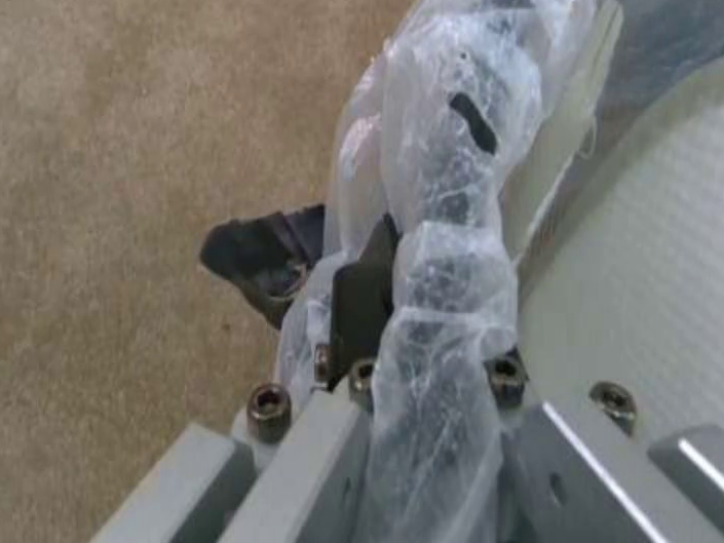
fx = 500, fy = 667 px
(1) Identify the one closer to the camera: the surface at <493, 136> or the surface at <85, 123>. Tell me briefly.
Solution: Going with the surface at <493, 136>.
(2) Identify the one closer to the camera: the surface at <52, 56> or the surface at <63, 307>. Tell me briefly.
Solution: Going with the surface at <63, 307>.
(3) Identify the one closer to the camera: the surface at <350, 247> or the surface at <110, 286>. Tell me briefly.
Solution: Going with the surface at <350, 247>.
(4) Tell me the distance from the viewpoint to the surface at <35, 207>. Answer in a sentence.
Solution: I'd estimate 40.0 centimetres.
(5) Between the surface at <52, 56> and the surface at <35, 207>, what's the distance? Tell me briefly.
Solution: About 12.2 centimetres, straight-line.
